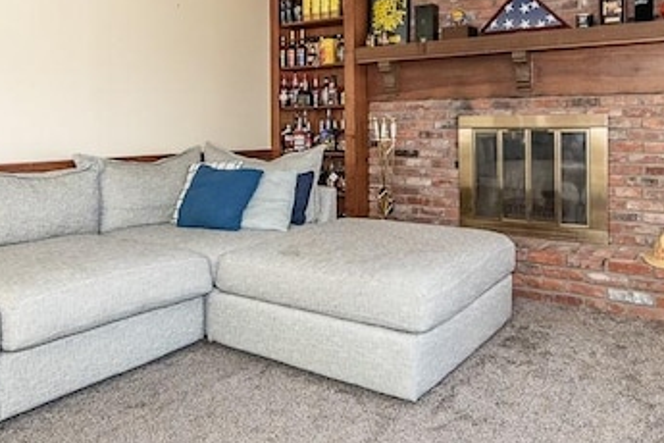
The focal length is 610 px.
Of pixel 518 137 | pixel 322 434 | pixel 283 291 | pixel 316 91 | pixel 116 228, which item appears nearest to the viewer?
pixel 322 434

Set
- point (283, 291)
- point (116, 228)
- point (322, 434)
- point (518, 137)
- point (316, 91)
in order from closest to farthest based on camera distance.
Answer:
point (322, 434), point (283, 291), point (116, 228), point (518, 137), point (316, 91)

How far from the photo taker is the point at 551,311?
3.40 m

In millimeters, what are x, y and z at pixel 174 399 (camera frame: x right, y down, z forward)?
(-589, 655, 2375)

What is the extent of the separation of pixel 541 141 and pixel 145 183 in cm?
243

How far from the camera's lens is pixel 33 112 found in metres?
3.21

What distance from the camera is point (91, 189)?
10.3 feet

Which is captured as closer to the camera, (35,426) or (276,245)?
(35,426)

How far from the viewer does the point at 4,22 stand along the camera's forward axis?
9.92ft

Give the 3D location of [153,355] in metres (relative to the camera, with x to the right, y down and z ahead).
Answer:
(-0.76, 0.56, 2.68)

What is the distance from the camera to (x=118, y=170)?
10.9 feet

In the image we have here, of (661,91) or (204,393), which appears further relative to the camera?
(661,91)

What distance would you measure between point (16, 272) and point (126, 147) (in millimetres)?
1548

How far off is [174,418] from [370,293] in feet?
2.68

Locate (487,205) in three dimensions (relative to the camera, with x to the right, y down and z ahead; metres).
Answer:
(1.05, -0.12, 4.07)

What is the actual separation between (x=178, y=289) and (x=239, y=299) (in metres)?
0.27

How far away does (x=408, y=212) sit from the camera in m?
4.42

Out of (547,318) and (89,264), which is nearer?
(89,264)

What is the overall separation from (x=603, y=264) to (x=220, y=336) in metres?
2.09

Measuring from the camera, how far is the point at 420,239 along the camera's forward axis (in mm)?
2851

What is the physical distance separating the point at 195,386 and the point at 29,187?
4.11ft

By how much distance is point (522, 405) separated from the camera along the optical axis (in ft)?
7.51

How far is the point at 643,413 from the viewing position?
7.29ft
